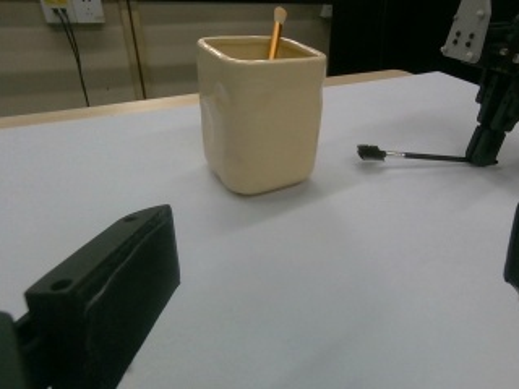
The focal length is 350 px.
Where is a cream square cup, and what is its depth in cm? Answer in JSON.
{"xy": [260, 93], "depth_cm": 24.0}
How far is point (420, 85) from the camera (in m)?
0.617
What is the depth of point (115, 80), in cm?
132.6
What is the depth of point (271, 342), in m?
0.185
